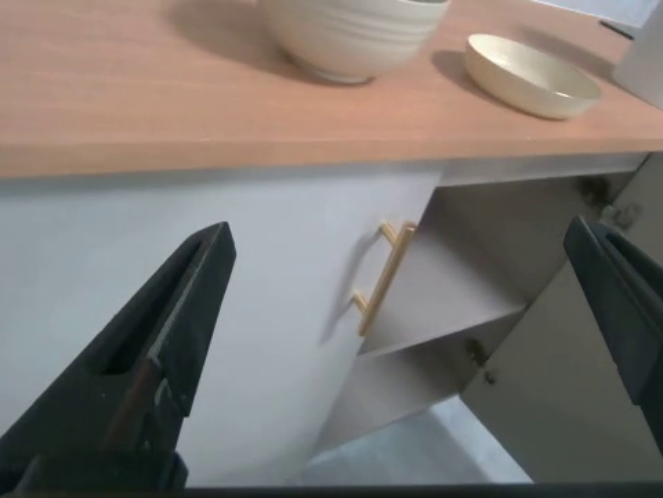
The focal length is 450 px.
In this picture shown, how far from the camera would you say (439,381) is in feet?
3.089

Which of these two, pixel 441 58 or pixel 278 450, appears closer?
pixel 441 58

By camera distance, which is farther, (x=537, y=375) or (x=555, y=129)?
(x=537, y=375)

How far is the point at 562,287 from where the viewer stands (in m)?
0.687

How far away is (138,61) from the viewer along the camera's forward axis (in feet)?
0.829

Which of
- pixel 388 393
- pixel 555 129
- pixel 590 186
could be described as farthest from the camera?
pixel 388 393

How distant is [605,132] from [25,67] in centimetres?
45.2

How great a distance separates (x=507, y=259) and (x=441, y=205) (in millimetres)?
191

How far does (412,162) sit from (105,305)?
0.774 feet

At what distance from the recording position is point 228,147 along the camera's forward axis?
0.215 metres

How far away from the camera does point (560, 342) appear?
713 millimetres

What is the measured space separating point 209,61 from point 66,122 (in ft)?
0.379

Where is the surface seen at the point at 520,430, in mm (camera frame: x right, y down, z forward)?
(360, 346, 822)

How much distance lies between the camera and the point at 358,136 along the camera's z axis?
255 mm

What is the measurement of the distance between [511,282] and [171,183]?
67.4 cm

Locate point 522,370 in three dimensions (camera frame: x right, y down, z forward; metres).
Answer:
(0.347, 0.219, 0.785)

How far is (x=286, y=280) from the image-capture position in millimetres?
380

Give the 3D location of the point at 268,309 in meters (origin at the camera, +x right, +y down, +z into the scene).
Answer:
(-0.054, 0.052, 0.399)

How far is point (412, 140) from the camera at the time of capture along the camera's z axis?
0.905ft

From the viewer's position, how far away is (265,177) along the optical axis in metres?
0.286

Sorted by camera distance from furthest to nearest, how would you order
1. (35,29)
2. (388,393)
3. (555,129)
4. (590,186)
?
(388,393) > (590,186) > (555,129) > (35,29)

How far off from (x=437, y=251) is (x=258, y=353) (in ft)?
1.525

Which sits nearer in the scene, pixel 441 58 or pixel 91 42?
pixel 91 42
